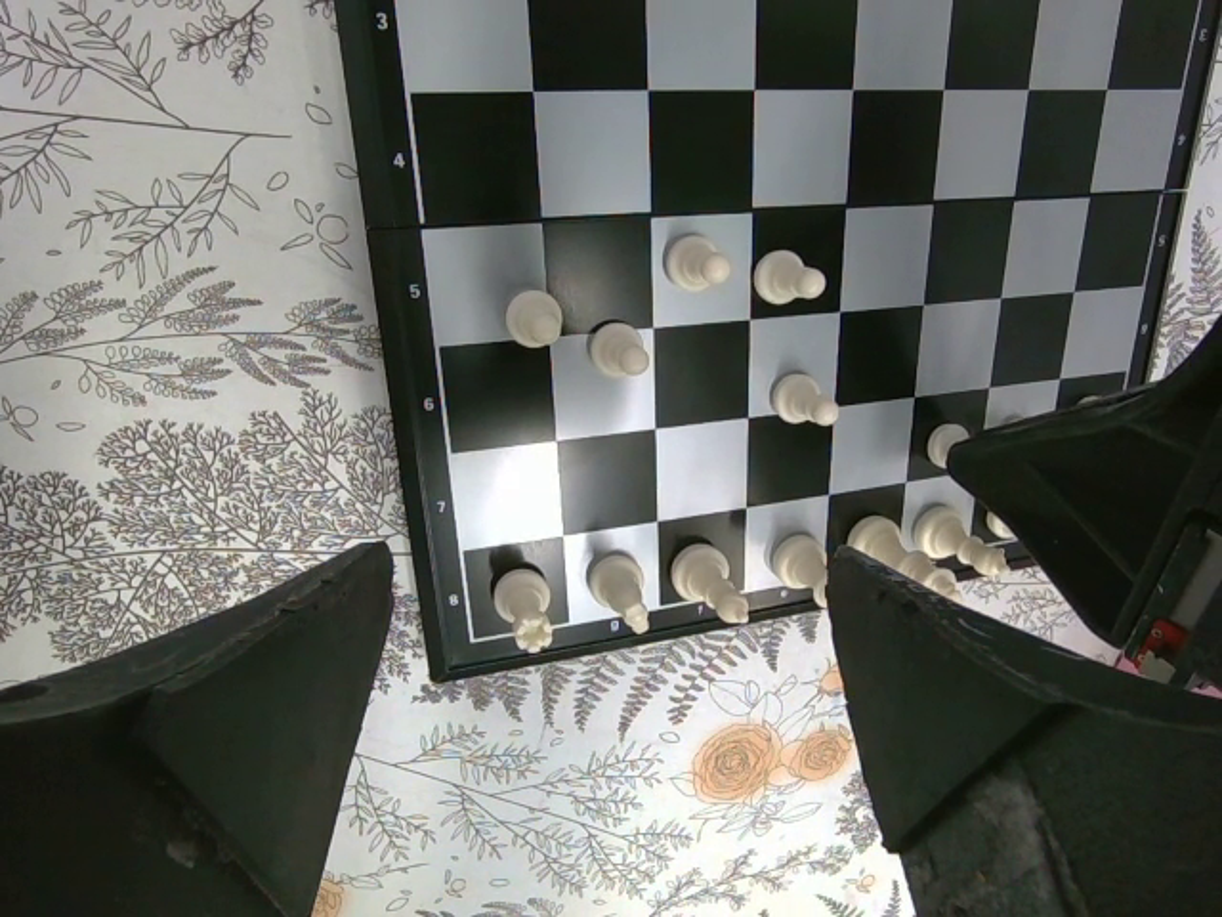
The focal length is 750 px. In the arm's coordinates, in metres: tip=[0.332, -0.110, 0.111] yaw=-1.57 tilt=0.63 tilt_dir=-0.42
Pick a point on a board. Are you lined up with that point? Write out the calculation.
Board: pixel (841, 115)
Where the gripper would land if lowered vertically: (527, 451)
Gap right in the picture ≈ 0.094 m
Gap up in the picture ≈ 0.098 m
Picture right, in the arm's axes = (cos(yaw), sin(yaw)) = (cos(-1.57), sin(-1.57)) = (0.001, -1.000)
Picture up, in the arm's axes = (-sin(yaw), cos(yaw)) = (1.000, 0.001)
Move = gap right × picture right + gap up × picture up = 0.094 × (0.001, -1.000) + 0.098 × (1.000, 0.001) = (0.098, -0.094) m
New position = tip + move = (0.332, -0.110) + (0.098, -0.094) = (0.430, -0.204) m
Length of the move = √(0.098² + (-0.094)²) = 0.136 m
Lined up (within 0.02 m)? 0.136 ≥ 0.02, so no
